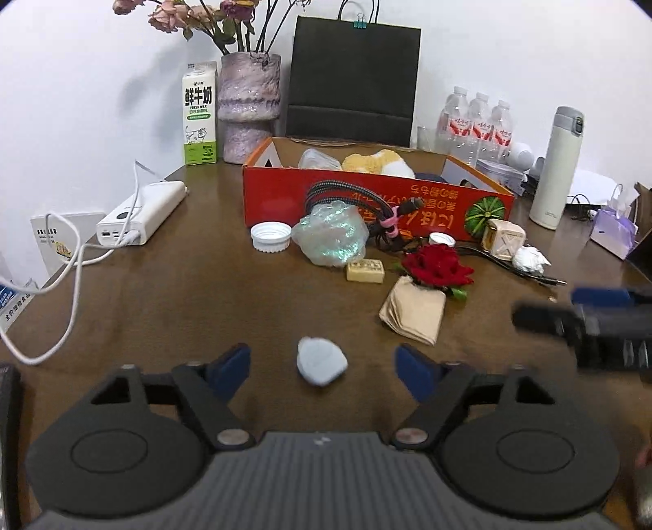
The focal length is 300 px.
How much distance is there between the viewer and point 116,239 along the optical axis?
0.924 ft

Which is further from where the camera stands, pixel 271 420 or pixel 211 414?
pixel 271 420

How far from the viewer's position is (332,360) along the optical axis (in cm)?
17.5

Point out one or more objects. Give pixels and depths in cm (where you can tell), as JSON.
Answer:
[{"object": "folded brown paper pouch", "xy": [413, 312], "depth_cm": 21.9}, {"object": "crumpled clear wrapper", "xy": [331, 234]}, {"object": "milk carton", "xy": [198, 116], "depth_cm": 54.4}, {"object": "black paper bag", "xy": [351, 78], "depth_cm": 50.8}, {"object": "small cream block", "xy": [365, 271], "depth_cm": 25.8}, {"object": "brown wooden bench", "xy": [183, 294], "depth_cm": 23.4}]

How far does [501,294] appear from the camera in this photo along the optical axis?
0.263 meters

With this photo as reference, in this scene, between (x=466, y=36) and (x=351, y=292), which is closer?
(x=351, y=292)

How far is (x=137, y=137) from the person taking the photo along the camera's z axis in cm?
64.2

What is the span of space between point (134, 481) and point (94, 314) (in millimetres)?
226

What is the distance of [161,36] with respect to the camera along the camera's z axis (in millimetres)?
500

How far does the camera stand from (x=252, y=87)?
50.0 cm

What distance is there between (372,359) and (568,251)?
1.379ft

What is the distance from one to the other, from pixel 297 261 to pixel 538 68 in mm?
854

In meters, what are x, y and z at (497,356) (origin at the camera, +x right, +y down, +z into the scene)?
(0.130, 0.062, 0.196)

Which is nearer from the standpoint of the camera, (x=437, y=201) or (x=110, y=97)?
(x=437, y=201)

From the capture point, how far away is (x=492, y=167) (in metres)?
0.555

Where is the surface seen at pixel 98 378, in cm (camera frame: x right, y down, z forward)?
(-15.0, 7.0, 15.3)

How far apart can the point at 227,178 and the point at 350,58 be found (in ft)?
1.101

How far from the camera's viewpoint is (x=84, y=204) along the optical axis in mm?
727
